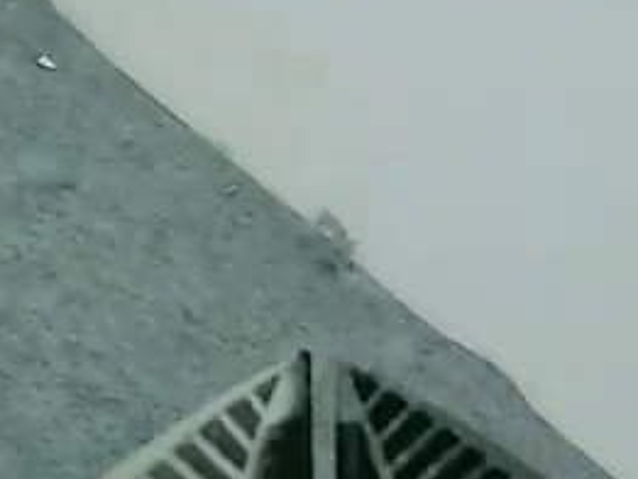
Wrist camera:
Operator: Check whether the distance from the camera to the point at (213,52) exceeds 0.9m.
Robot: No
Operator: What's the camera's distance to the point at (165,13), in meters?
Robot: 0.605m
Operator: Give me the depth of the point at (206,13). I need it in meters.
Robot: 0.593m
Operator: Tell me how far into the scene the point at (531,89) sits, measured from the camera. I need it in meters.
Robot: 0.518m
